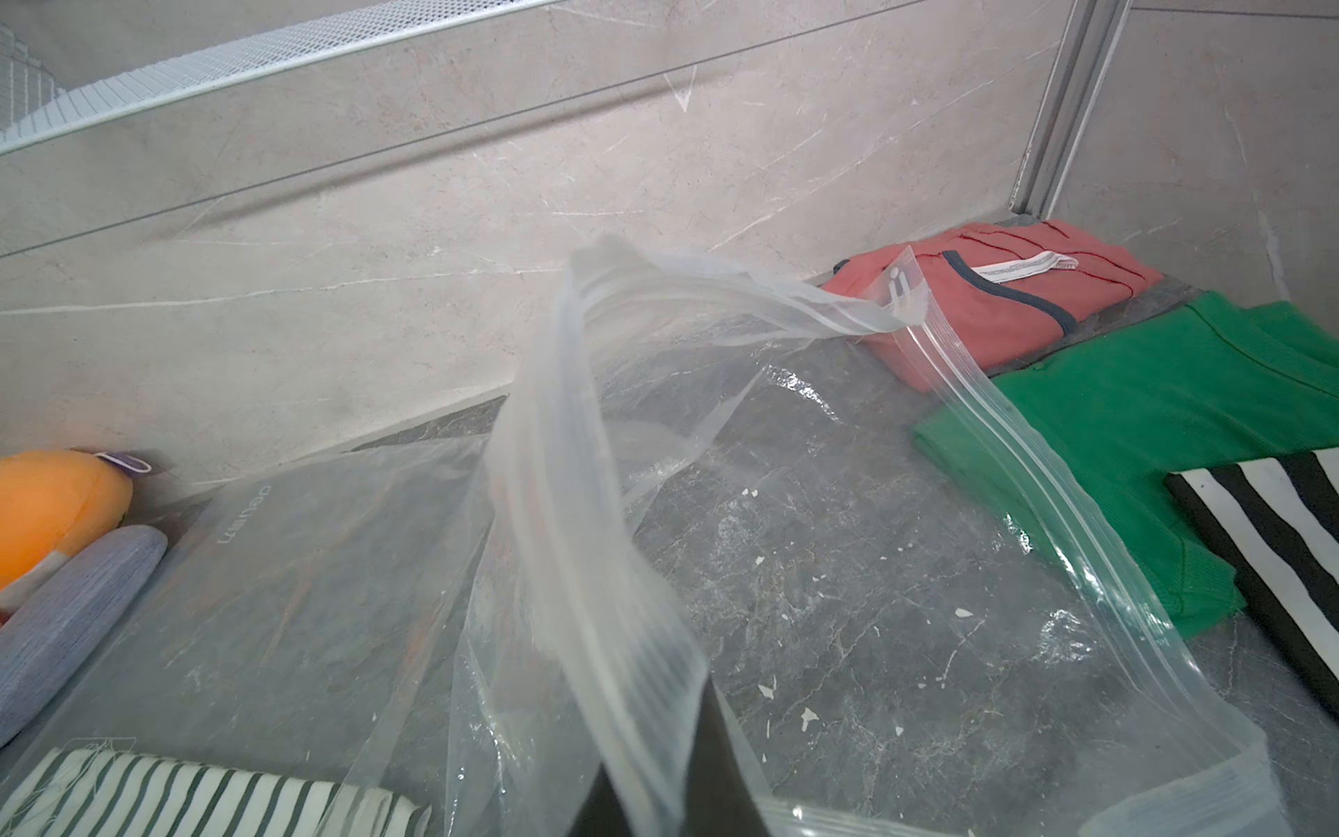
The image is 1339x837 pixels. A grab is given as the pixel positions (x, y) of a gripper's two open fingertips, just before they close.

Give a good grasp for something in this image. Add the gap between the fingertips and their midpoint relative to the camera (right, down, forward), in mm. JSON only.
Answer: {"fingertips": [[888, 295], [937, 288]], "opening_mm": 47, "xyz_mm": [242, -103, 464]}

